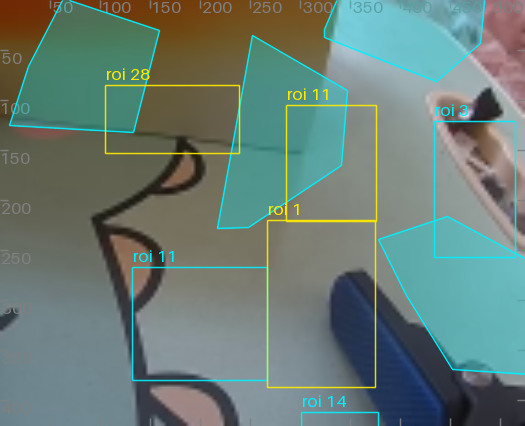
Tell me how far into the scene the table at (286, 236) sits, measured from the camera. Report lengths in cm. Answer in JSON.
{"value_cm": 14.0}
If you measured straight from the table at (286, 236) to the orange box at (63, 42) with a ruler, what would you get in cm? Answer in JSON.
{"value_cm": 9.3}
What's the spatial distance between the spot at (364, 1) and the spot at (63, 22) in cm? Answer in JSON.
{"value_cm": 22.7}
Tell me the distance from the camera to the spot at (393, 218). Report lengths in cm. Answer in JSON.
{"value_cm": 15.3}
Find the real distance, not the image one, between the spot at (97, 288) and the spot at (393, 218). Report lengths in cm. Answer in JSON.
{"value_cm": 9.6}
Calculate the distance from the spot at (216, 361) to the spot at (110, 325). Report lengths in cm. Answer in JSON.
{"value_cm": 2.8}
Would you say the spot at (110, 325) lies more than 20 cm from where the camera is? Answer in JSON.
{"value": false}
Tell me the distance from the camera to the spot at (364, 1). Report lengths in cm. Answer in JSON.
{"value_cm": 28.9}
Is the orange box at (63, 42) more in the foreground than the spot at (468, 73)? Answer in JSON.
{"value": true}
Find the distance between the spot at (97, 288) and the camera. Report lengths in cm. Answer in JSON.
{"value_cm": 11.6}
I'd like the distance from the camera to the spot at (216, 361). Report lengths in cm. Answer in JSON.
{"value_cm": 11.0}
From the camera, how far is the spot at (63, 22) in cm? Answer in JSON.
{"value_cm": 12.5}
